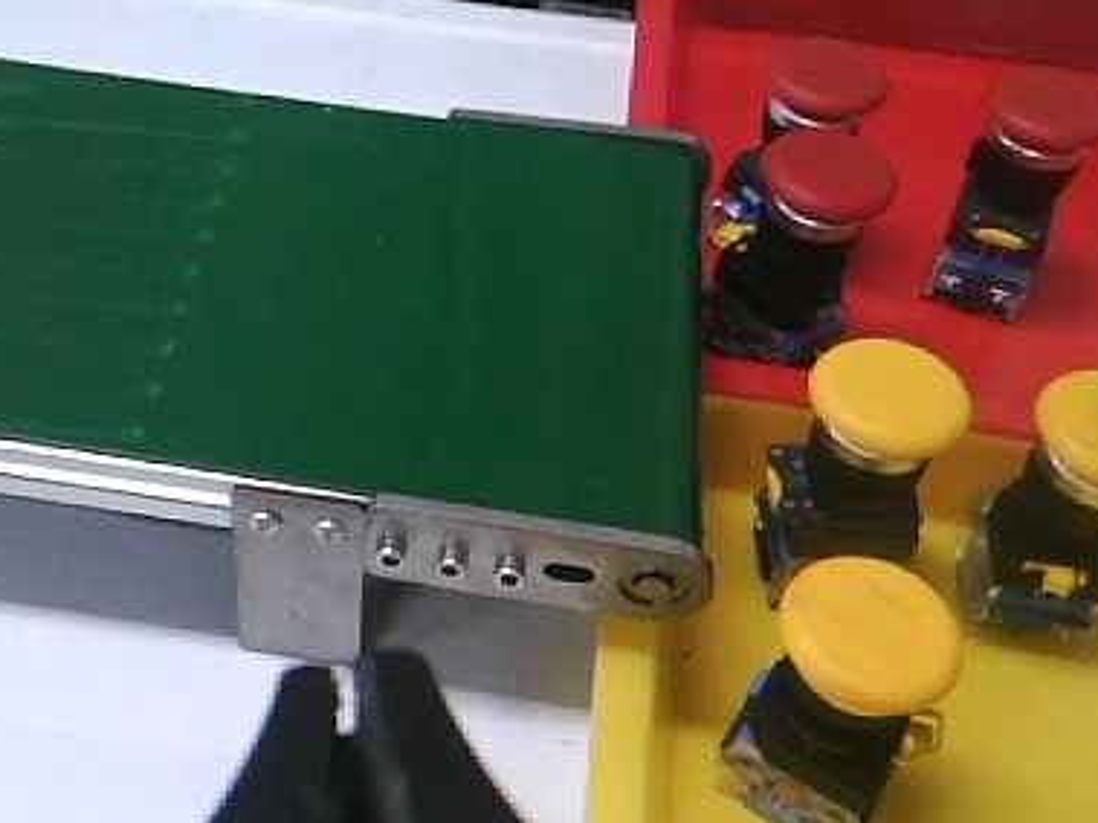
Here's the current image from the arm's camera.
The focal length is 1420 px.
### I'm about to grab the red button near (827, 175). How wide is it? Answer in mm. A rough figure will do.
36mm

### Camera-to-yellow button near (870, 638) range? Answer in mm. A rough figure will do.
304mm

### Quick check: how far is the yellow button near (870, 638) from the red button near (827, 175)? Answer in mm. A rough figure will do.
154mm

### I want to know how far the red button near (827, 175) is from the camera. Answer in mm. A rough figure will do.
405mm

